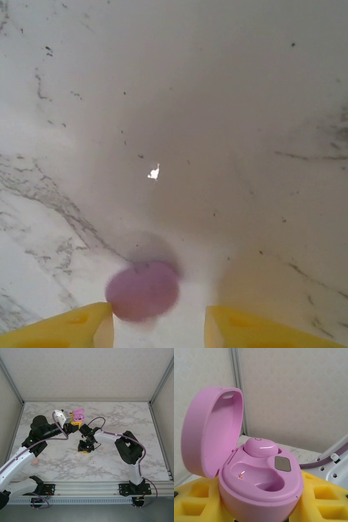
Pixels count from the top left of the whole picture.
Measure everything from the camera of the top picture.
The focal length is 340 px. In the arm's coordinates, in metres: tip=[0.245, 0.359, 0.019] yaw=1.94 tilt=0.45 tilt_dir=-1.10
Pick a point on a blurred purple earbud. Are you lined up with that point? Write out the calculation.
Blurred purple earbud: pixel (143, 290)
Where the gripper would land: (165, 308)
Error right in the picture: about -0.007 m
Error up in the picture: about 0.004 m
Picture right, in the arm's axes = (cos(yaw), sin(yaw)) = (cos(1.94), sin(1.94)) = (-0.361, 0.933)
Picture up, in the arm's axes = (-sin(yaw), cos(yaw)) = (-0.933, -0.361)
Move = error right * picture right + error up * picture up = -0.007 * (-0.361, 0.933) + 0.004 * (-0.933, -0.361) = (-0.001, -0.008) m
Goal = tip + move = (0.245, 0.359) + (-0.001, -0.008) = (0.244, 0.351) m
Length of the move = sqrt((-0.001)^2 + (-0.008)^2) = 0.008 m
Lined up (within 0.02 m)? 0.008 < 0.02, so yes
